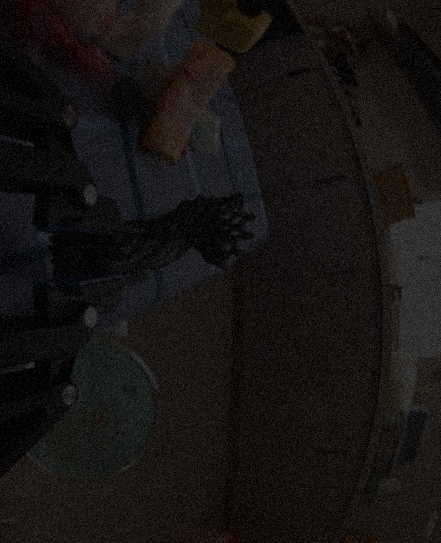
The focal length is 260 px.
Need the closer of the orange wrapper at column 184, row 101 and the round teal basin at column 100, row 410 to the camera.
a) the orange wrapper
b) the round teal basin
a
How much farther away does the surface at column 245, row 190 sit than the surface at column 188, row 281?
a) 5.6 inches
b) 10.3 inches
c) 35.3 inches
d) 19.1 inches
a
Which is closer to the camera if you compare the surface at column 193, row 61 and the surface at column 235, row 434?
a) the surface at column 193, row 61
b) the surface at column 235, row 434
a
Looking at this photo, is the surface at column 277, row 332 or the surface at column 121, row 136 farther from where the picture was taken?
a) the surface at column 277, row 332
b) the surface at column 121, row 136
a
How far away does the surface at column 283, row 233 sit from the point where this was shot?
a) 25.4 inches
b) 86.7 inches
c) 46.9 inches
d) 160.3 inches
c
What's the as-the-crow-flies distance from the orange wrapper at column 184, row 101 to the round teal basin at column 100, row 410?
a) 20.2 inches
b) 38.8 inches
a
